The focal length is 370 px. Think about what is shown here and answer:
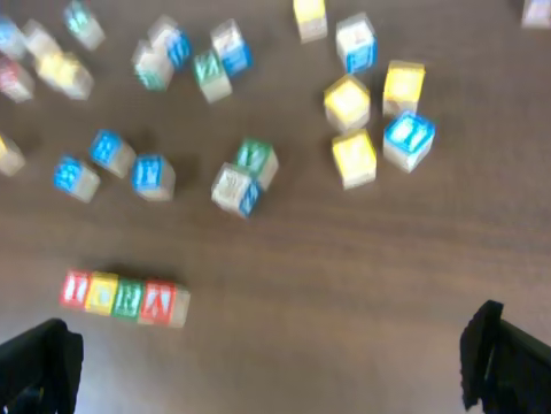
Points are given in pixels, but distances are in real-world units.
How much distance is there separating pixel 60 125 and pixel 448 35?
467mm

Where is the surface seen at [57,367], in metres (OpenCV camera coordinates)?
(-0.049, 0.036, 0.081)

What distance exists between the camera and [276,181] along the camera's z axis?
0.370m

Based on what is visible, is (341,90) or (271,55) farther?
(271,55)

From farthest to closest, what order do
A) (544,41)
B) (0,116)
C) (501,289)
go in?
(0,116)
(544,41)
(501,289)

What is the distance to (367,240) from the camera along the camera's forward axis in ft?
1.082

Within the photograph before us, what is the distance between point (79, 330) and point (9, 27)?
0.465 meters

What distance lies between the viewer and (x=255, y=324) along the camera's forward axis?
326 mm

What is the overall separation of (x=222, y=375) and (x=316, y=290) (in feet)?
0.358

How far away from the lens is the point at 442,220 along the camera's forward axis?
1.055 feet

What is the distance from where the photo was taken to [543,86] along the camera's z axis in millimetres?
342

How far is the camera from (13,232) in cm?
42.4

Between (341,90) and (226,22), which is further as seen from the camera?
(226,22)

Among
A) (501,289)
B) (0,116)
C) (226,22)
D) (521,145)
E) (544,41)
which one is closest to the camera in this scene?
(501,289)

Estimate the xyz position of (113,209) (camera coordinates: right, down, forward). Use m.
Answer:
(-0.180, 0.003, 0.402)

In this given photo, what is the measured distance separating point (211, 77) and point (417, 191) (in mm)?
238

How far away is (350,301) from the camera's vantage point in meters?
0.315

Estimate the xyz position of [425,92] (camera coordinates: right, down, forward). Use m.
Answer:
(0.144, -0.110, 0.366)

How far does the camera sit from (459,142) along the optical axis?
1.121 feet

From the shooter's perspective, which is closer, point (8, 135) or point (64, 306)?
point (64, 306)

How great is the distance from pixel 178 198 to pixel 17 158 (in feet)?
0.790

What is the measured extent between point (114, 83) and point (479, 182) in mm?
432

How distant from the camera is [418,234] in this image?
322mm
